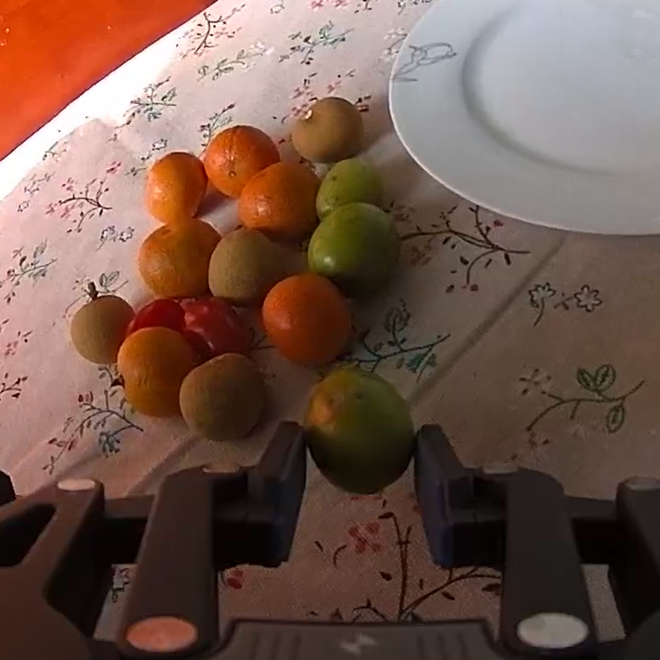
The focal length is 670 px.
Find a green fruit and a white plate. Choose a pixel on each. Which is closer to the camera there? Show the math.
Green fruit: pixel (357, 418), depth ~ 13.9 cm
White plate: pixel (615, 80), depth ~ 24.6 cm
Depths: 13.9 < 24.6
Answer: green fruit
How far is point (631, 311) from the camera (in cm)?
19.0
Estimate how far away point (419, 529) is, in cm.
17.0
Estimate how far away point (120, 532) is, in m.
0.088
